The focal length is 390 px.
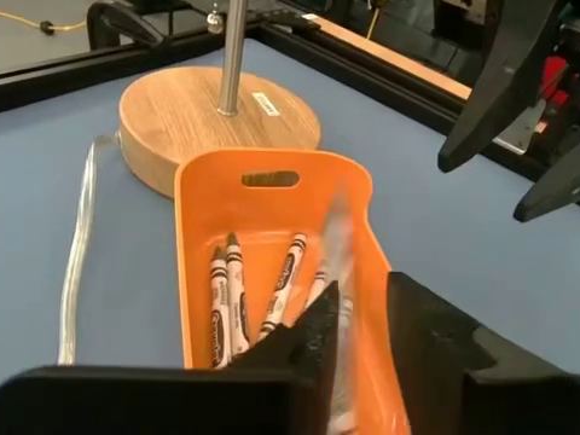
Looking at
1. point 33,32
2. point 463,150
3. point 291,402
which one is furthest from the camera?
point 33,32

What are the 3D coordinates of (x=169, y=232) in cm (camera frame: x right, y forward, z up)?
(-7.0, 23.4, -0.9)

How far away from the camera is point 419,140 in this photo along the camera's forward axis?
1.225 ft

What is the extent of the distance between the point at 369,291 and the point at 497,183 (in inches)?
8.48

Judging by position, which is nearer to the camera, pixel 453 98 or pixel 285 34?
pixel 453 98

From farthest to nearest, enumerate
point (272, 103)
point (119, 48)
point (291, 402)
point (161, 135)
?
1. point (119, 48)
2. point (272, 103)
3. point (161, 135)
4. point (291, 402)

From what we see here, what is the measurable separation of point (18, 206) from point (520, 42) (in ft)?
0.855

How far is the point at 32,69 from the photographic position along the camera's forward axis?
0.982 feet

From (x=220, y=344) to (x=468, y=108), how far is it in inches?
5.77

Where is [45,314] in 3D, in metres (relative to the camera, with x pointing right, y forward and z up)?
(-0.111, 0.185, -0.044)

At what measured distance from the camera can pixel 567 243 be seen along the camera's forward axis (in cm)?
30.1

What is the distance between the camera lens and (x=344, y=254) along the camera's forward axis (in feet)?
0.736

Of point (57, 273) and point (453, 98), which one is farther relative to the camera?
point (453, 98)

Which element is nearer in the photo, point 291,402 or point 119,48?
point 291,402

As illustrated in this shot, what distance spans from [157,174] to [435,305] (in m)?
0.205

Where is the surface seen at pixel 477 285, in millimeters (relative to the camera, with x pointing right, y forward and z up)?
(124, 249, -45)

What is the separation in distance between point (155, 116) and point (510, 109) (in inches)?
8.22

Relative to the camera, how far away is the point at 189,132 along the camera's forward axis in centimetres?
25.7

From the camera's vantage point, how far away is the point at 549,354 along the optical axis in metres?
0.220

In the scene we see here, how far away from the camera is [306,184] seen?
0.230m

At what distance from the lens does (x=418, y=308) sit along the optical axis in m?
0.077

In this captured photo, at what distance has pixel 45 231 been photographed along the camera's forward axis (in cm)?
21.8

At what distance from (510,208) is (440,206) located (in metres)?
0.072
